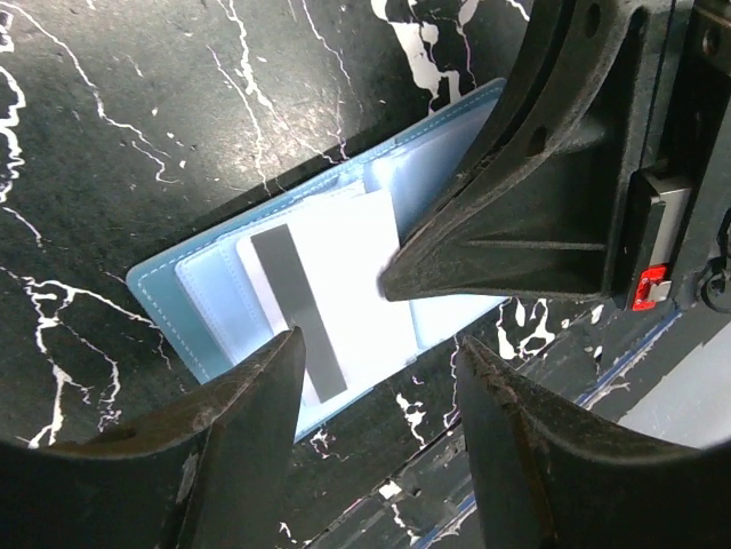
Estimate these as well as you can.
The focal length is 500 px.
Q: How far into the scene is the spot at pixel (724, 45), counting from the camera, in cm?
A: It's roughly 10.3 cm from the lens.
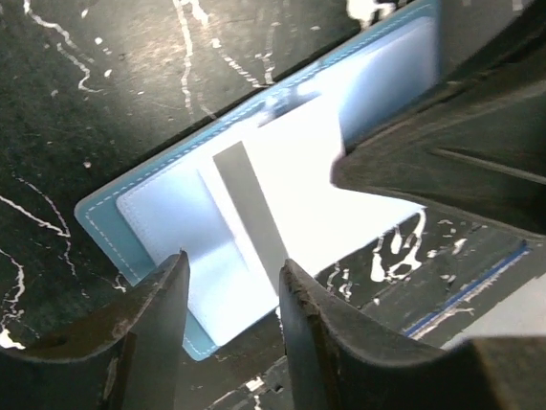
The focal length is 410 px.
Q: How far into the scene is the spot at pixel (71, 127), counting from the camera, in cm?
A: It's roughly 11.9 cm from the lens.
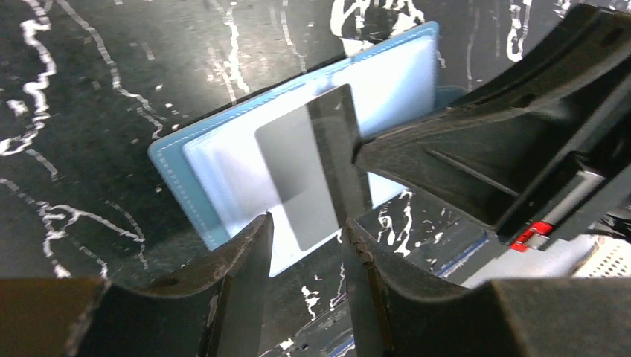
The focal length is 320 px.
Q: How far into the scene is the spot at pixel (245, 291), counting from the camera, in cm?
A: It's roughly 9.0 cm from the lens.
